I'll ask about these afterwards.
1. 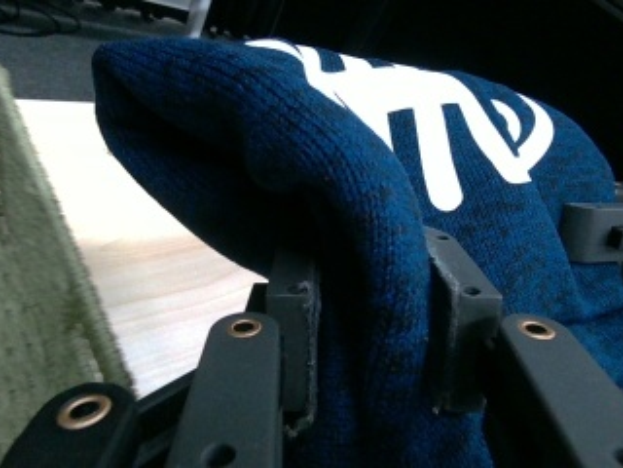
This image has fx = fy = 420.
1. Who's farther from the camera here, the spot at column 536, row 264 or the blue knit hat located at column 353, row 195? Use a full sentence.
Of the pair the spot at column 536, row 264 and the blue knit hat located at column 353, row 195, the one farther out is the spot at column 536, row 264.
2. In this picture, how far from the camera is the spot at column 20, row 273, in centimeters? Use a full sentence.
From the lens, the spot at column 20, row 273 is about 28.3 centimeters away.
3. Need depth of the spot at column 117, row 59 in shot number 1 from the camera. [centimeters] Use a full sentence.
The camera is separated from the spot at column 117, row 59 in shot number 1 by 9.4 centimeters.
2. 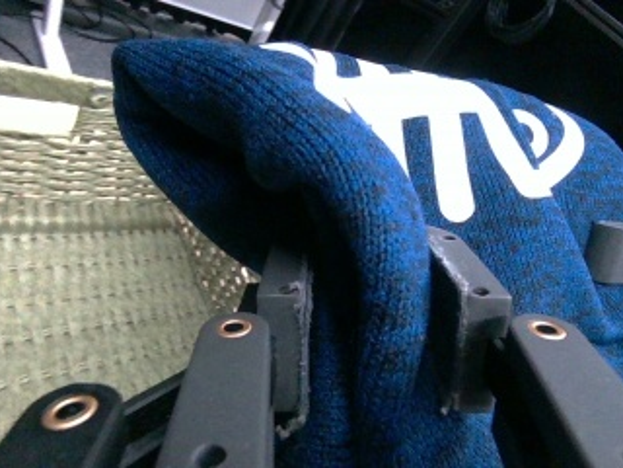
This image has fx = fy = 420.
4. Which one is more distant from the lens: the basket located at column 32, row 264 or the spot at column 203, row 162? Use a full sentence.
Between the basket located at column 32, row 264 and the spot at column 203, row 162, the more distant from the lens is the basket located at column 32, row 264.
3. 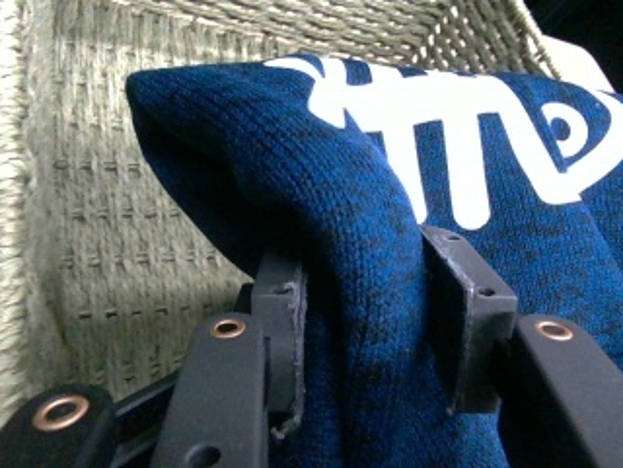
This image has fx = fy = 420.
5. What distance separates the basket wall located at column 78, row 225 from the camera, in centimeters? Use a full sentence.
The basket wall located at column 78, row 225 sits 20.2 centimeters from the camera.
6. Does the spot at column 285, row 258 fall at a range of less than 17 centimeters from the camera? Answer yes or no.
Yes.
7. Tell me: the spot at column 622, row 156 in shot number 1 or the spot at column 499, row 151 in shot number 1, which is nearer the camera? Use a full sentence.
Of the spot at column 622, row 156 in shot number 1 and the spot at column 499, row 151 in shot number 1, the camera is closer to the spot at column 499, row 151 in shot number 1.
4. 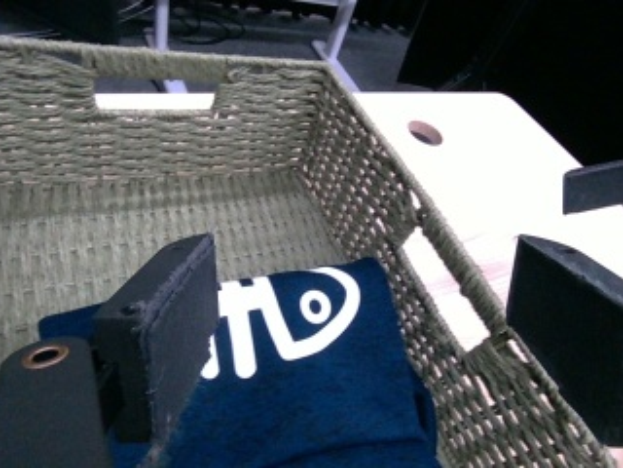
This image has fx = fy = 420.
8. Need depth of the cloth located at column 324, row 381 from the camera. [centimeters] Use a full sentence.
In camera coordinates, the cloth located at column 324, row 381 has a depth of 23.2 centimeters.
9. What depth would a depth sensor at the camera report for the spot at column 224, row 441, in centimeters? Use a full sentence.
The range from the camera to the spot at column 224, row 441 is 20.2 centimeters.
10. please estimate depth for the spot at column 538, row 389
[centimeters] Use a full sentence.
The camera's distance to the spot at column 538, row 389 comes out to 20.5 centimeters.
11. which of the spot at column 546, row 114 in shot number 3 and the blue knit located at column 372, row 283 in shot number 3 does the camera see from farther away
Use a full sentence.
Between the spot at column 546, row 114 in shot number 3 and the blue knit located at column 372, row 283 in shot number 3, the one lying at greater depth is the spot at column 546, row 114 in shot number 3.
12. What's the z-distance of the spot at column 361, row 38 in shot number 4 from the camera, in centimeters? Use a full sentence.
The camera sees the spot at column 361, row 38 in shot number 4 at a depth of 227.2 centimeters.
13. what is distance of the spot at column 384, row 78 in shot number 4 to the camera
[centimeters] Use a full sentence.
In camera coordinates, the spot at column 384, row 78 in shot number 4 has a depth of 205.7 centimeters.
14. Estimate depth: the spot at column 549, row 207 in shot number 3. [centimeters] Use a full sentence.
The distance from the camera to the spot at column 549, row 207 in shot number 3 is 13.2 centimeters.
